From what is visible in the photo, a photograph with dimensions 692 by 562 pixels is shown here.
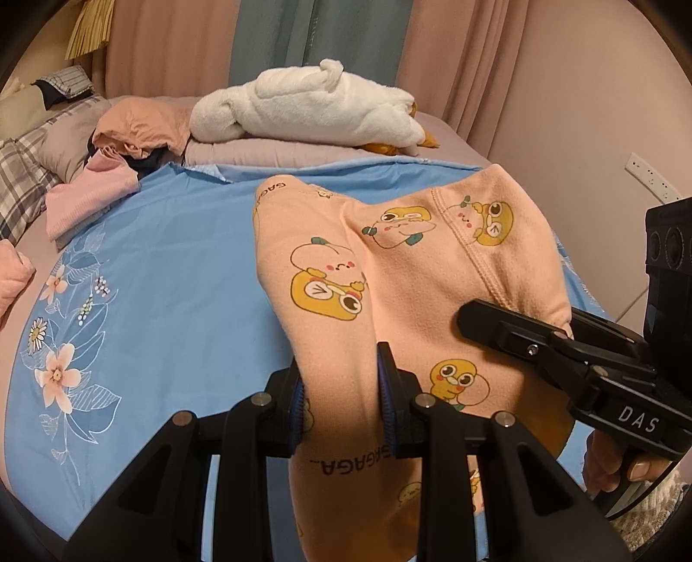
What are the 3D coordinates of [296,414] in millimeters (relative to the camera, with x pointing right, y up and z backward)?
(-17, -42, -77)

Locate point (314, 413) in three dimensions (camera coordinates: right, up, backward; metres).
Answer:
(-0.012, -0.046, -0.086)

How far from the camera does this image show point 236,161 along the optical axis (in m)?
0.521

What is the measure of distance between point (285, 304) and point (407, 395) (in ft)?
0.191

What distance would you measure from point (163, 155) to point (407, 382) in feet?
2.284

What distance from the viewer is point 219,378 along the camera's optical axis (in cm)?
24.6

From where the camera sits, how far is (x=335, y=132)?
555 millimetres

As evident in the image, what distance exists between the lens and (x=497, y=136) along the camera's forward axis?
126.9 cm

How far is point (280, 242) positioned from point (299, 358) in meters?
0.059

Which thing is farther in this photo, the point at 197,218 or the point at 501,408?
the point at 197,218

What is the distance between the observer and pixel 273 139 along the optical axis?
56.0cm

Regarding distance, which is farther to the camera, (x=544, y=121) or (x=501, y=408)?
(x=544, y=121)

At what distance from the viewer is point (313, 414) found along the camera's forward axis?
0.281ft

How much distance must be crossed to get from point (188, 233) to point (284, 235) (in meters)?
0.367

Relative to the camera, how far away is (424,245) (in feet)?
0.441

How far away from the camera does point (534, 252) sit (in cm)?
10.4

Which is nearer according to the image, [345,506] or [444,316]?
[345,506]

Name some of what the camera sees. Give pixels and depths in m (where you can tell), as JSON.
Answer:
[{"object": "white plush toy", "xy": [311, 107], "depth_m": 0.485}, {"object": "wall", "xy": [584, 107]}, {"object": "small peach garment", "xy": [402, 276], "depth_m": 0.133}, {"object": "blue floral sheet", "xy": [151, 267], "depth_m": 0.328}]
